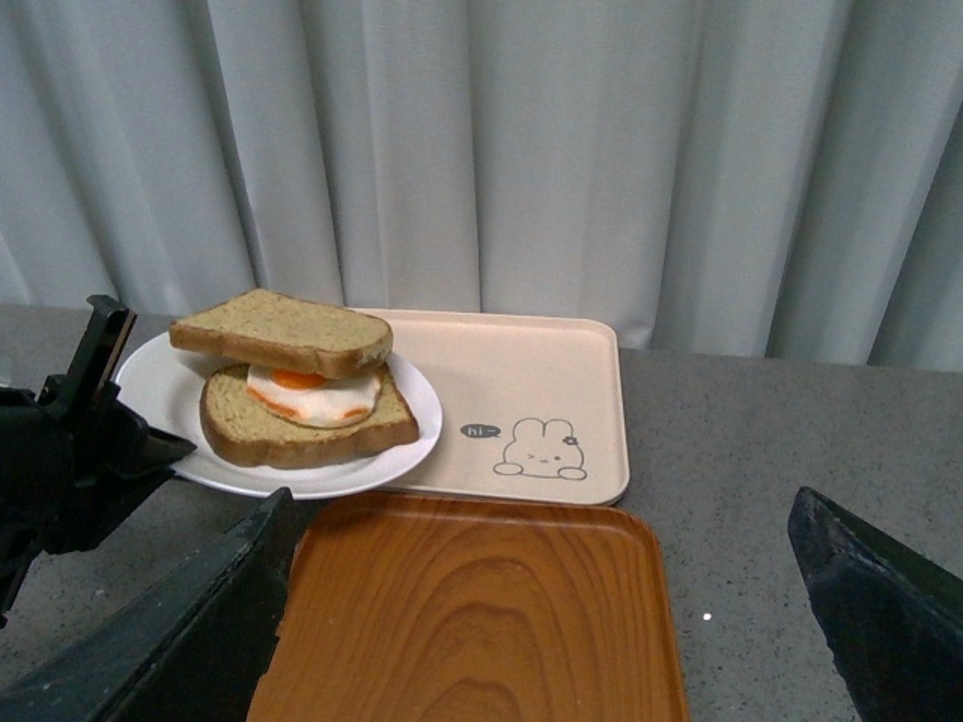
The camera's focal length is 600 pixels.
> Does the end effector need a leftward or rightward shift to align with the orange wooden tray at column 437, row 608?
left
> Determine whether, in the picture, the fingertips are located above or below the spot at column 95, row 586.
above
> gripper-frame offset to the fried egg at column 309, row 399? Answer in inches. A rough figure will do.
5 in to the left / 6 in down / 11 in forward
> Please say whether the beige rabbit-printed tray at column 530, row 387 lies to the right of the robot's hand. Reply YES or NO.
YES
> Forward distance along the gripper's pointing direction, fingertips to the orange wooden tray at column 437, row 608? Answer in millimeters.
153 mm
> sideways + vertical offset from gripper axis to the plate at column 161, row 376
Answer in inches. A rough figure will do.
10 in to the left / 6 in down
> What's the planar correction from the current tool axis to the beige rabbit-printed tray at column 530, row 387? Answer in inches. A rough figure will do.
1 in to the right / 8 in down
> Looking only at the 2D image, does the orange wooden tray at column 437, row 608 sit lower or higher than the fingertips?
lower
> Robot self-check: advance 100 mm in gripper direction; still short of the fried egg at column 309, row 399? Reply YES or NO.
YES
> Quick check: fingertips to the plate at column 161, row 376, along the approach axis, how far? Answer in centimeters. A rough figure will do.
31 cm
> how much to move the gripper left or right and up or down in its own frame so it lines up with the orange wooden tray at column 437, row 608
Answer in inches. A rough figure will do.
1 in to the left / 9 in down
